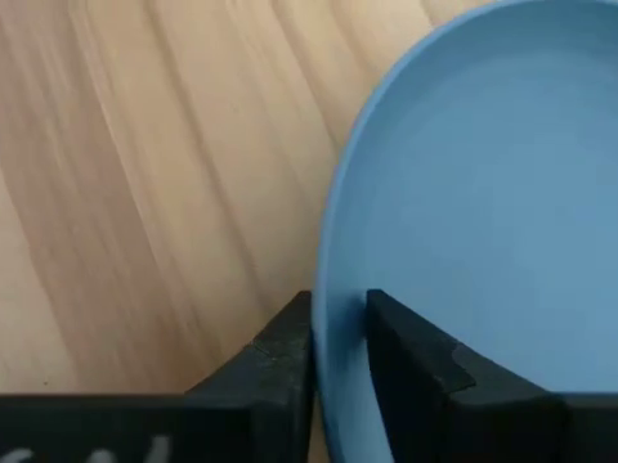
Of the point at x=551, y=203 and the point at x=272, y=288, which is a longer way from the camera? Use a full sentence.
Seen from the camera, of the point at x=551, y=203 and the point at x=272, y=288 the further one is the point at x=551, y=203.
What distance separates the point at x=456, y=61 from the camera? Use inches. Use a full sentence.
The image puts the point at x=456, y=61 at a depth of 4.9 in.
Quick one: depth of the point at x=19, y=157? Use inches. Use a full sentence.
Judging by eye, the point at x=19, y=157 is 4.3 in from the camera.
What's the 3D distance the point at x=272, y=288 to the point at x=23, y=91? Use inches. Use a full sentence.
The distance separating the point at x=272, y=288 and the point at x=23, y=91 is roughly 3.4 in.
What's the camera depth reading for the point at x=495, y=136? Use inches. Use a full sentence.
Measured from the camera, the point at x=495, y=136 is 5.2 in away.
If I'm looking through this camera, how far away is the point at x=23, y=91? Use inches. Use a full sentence.
Seen from the camera, the point at x=23, y=91 lies at a depth of 4.4 in.
In three-dimensional space, how far apart are the point at x=495, y=136 and the point at x=551, y=203? Use inches. Use a full sentence.
The straight-line distance between the point at x=495, y=136 and the point at x=551, y=203 is 1.2 in.
